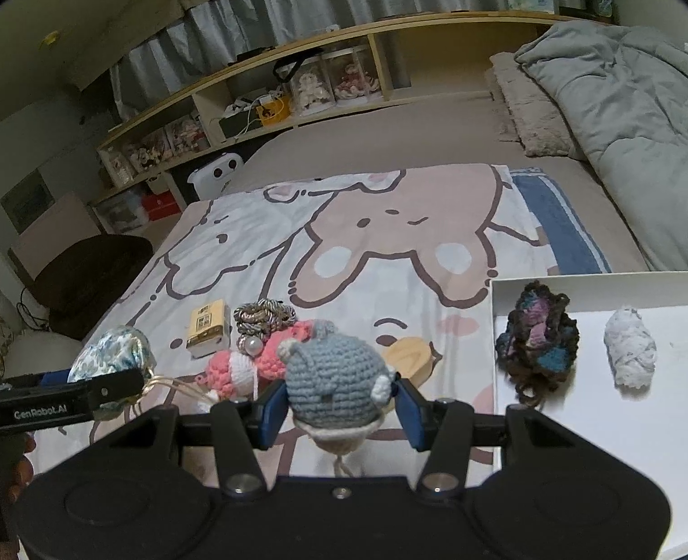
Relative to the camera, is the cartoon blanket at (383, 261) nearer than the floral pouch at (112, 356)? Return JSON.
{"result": false}
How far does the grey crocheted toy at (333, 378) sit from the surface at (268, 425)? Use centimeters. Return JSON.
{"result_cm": 3.2}
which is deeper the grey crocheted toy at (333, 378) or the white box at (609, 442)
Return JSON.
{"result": "white box"}
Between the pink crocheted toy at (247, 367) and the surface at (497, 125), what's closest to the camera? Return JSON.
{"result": "pink crocheted toy at (247, 367)"}
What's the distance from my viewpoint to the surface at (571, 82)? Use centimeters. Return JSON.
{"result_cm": 49.0}
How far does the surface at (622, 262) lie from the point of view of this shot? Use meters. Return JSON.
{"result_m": 0.348}
